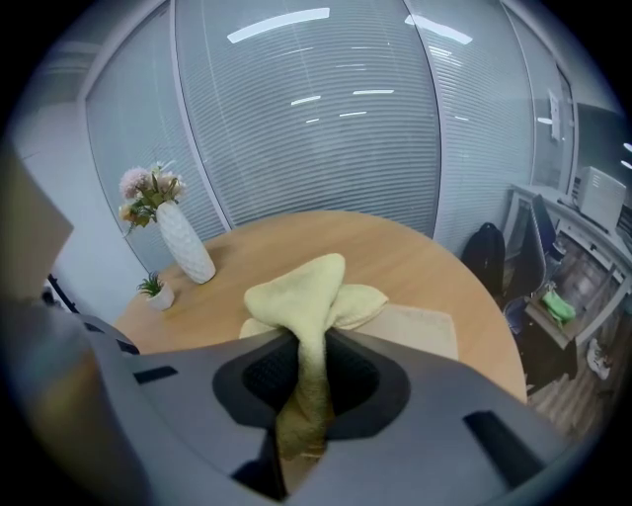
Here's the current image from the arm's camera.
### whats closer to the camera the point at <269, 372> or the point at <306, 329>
the point at <269, 372>

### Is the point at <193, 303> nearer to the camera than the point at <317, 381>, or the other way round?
the point at <317, 381>

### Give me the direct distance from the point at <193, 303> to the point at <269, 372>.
30.7 cm

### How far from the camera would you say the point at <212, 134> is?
45.5 cm

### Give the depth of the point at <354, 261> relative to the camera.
26.6 cm

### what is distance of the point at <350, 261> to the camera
26.8 cm

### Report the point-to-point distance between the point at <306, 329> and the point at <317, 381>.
4.8 cm

